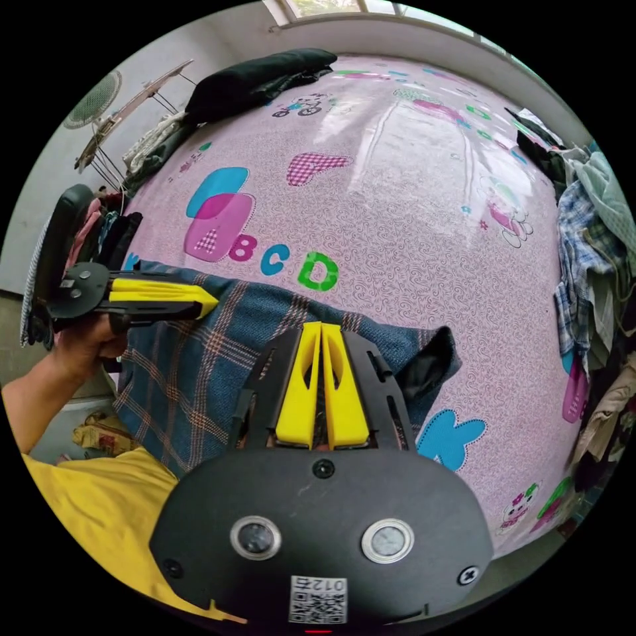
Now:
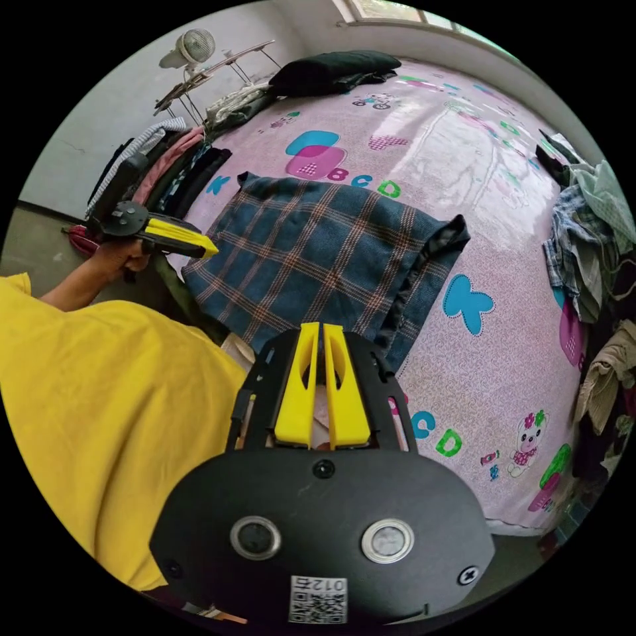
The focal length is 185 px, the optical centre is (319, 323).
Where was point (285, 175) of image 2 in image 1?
[183, 257]
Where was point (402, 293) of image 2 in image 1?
hidden
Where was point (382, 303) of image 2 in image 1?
hidden
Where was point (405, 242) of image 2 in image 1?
hidden
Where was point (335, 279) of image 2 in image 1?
hidden
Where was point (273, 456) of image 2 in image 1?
on the gripper
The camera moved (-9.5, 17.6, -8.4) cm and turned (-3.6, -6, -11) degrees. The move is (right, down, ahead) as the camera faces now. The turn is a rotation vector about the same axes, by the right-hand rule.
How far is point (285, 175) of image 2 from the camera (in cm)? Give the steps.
Same point in image 1: (183, 257)
Lens distortion: too large to triangulate
Estimated depth ~ 34.4 cm
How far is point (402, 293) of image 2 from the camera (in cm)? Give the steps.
Same point in image 1: hidden, so can't triangulate
Estimated depth ~ 23.2 cm
